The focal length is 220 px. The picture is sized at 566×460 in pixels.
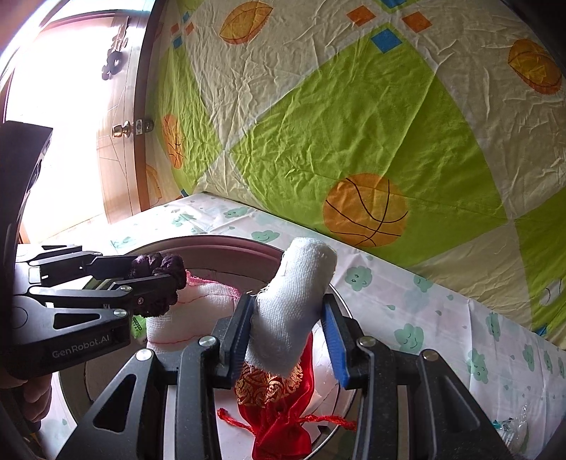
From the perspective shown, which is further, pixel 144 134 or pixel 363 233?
pixel 144 134

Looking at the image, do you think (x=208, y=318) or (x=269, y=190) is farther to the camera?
(x=269, y=190)

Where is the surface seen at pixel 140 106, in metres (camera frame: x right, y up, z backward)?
(-0.485, 0.461, -0.498)

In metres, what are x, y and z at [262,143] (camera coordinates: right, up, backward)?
(-0.043, 0.191, -0.380)

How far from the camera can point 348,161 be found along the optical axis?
12.31 inches

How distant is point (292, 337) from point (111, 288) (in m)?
0.110

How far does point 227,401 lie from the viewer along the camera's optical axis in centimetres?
14.7

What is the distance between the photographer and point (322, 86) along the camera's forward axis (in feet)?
0.901

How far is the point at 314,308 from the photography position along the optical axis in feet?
0.341

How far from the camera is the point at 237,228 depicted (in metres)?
0.424

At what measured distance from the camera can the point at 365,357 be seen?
6.7 centimetres

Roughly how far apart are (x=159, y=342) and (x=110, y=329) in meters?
0.105

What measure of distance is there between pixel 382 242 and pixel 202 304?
1.005ft

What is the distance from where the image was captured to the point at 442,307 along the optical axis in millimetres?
274

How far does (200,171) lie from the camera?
0.514 metres

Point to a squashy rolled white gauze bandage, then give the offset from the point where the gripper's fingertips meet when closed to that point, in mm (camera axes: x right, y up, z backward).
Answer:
(294, 301), offset (3, 9, 28)

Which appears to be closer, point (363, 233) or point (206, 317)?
point (206, 317)

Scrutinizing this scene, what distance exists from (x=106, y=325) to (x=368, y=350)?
0.109 m
